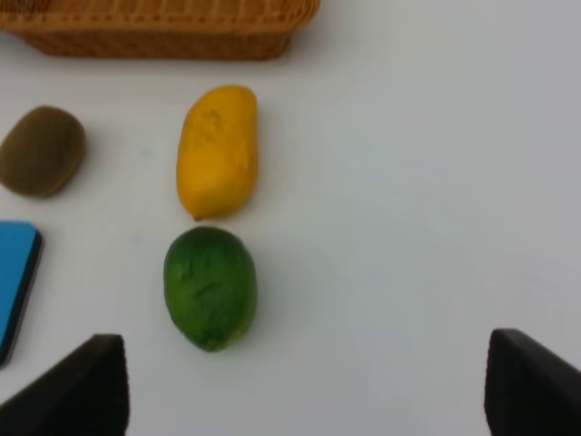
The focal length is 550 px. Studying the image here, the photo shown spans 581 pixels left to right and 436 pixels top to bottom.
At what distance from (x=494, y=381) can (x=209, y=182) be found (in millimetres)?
288

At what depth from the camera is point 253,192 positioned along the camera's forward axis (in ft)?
1.39

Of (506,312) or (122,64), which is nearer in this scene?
(506,312)

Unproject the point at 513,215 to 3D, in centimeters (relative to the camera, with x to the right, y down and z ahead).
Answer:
(16.7, -0.4, 40.8)

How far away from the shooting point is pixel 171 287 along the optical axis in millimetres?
329

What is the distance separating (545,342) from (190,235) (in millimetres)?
243

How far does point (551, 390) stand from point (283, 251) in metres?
0.31

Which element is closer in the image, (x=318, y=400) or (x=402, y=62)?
(x=318, y=400)

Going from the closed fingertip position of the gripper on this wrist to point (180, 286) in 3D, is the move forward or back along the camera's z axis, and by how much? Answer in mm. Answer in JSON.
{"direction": "forward", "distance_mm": 204}

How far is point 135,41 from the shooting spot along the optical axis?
0.46 meters

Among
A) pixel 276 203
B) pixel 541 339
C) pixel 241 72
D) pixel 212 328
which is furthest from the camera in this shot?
pixel 241 72

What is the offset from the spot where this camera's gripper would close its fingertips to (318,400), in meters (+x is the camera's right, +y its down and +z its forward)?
(0.014, 0.083, 0.231)

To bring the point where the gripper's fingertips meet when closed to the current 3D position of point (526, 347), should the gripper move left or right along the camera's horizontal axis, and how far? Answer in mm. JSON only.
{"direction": "right", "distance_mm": 41}

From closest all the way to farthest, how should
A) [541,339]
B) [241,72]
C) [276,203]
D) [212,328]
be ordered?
[212,328] < [541,339] < [276,203] < [241,72]

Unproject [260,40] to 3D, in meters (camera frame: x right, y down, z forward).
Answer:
(-0.023, -0.149, 0.452)

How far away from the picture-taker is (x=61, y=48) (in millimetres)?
481

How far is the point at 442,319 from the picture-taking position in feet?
1.22

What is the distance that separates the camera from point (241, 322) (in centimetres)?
32.7

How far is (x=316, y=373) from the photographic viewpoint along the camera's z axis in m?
0.36

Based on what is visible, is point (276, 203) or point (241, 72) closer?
point (276, 203)

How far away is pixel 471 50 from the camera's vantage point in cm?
49.1

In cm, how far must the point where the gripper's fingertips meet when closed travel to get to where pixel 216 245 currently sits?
22.3

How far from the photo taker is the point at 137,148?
448mm

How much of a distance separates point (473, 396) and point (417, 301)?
0.226ft

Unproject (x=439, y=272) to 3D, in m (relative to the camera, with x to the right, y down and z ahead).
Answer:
(0.107, 0.036, 0.388)

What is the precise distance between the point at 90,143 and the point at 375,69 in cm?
25.1

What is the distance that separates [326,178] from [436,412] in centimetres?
18.6
